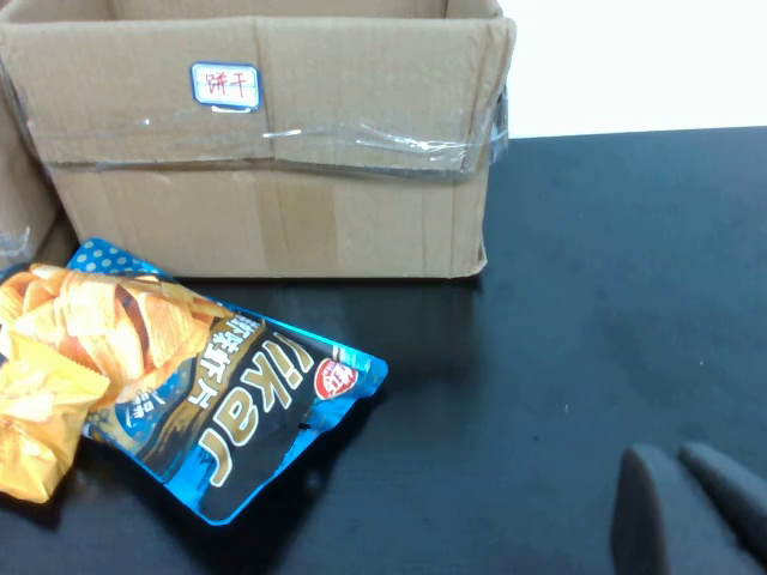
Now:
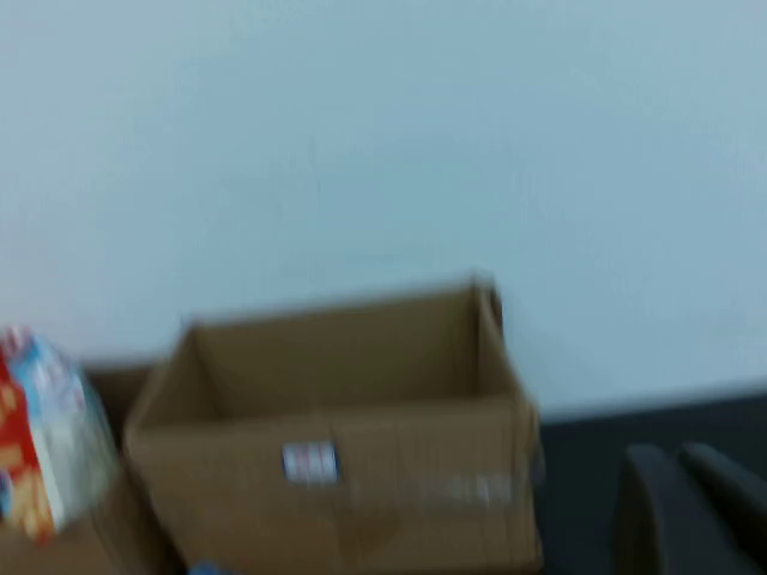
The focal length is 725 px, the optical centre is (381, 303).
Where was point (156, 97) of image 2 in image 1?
out of view
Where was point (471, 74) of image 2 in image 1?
out of view
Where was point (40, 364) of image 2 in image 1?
out of view
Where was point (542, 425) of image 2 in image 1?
hidden
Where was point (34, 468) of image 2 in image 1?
out of view
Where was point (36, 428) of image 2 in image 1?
out of view
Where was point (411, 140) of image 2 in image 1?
out of view
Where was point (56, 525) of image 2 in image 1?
out of view
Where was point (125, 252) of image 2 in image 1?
out of view
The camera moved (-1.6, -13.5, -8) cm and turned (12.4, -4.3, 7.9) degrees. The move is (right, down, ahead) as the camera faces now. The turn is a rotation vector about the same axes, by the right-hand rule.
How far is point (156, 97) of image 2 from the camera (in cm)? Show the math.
In image 1: out of view, so can't triangulate
Depth by eye ≈ 59.0 cm
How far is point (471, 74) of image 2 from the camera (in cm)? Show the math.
In image 1: out of view, so can't triangulate
Depth by eye ≈ 58.6 cm
